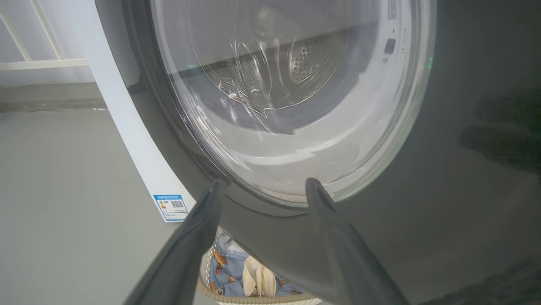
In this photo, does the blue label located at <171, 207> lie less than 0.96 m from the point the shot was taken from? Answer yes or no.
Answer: yes
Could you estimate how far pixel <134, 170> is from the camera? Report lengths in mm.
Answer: 734
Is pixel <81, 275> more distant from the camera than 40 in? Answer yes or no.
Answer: no
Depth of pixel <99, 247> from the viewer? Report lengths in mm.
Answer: 525
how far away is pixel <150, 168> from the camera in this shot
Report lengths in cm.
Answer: 45.0
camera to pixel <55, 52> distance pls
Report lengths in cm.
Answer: 88.5
